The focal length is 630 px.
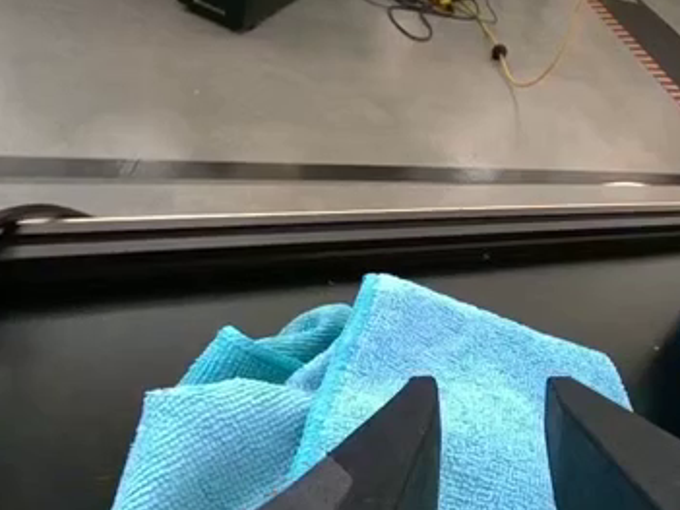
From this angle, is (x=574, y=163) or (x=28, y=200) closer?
(x=28, y=200)

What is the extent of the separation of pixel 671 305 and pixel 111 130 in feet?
5.219

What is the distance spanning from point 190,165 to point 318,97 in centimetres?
54.2

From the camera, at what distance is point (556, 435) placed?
0.298 ft

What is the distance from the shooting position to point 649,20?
3370 mm

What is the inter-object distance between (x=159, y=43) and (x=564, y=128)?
4.577 feet

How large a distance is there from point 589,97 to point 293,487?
2726 millimetres

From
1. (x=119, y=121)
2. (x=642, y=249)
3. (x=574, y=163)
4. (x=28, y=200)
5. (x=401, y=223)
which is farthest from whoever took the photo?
(x=574, y=163)

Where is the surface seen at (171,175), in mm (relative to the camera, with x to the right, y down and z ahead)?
(-402, -191, 1627)

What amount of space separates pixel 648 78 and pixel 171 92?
214.3 centimetres

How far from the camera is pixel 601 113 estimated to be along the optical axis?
2.422 m

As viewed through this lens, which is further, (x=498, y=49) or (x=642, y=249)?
(x=498, y=49)

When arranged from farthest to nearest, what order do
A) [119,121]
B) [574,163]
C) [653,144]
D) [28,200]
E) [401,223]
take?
[653,144] → [574,163] → [119,121] → [28,200] → [401,223]

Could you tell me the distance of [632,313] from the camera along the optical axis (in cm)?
33.5

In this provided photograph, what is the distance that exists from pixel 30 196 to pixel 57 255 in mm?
1344

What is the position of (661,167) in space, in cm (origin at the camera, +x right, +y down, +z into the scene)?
(121.1, -33.3, 223.0)

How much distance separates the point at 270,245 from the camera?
0.296 metres

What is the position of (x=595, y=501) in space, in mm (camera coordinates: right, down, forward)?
(33, 32, 75)

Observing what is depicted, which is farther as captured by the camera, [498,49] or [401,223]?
[498,49]

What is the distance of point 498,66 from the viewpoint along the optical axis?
2.496 meters

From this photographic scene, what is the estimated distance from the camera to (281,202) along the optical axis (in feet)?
5.353

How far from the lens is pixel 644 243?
38.5cm

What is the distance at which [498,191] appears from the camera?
188.8cm
